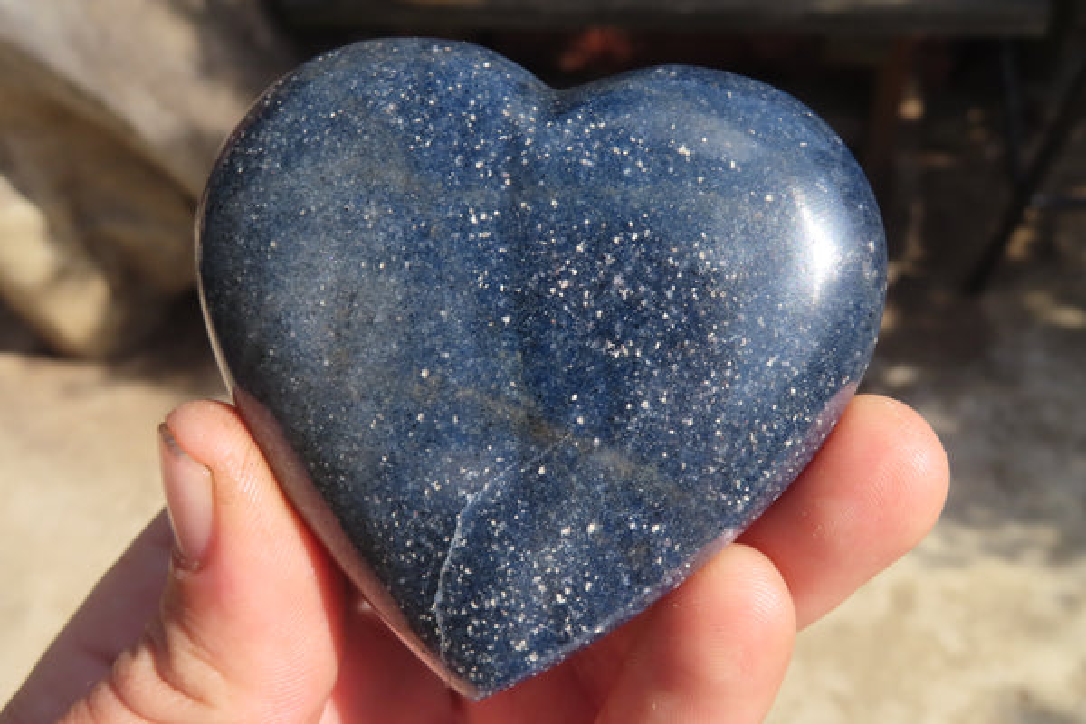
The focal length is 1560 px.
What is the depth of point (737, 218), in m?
0.18
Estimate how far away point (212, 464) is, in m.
0.17
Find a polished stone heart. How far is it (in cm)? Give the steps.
Location: (531, 328)
Opposite edges: (216, 333), (878, 323)
Size in the image = sqrt((878 - 216)^2 + (333 - 323)^2) = 662 px
Actual size ≈ 7.5 cm
Distance from the camera = focal length * actual size / size in the image = 1560 * 7.5 / 662 = 17.7 cm
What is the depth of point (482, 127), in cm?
18.2
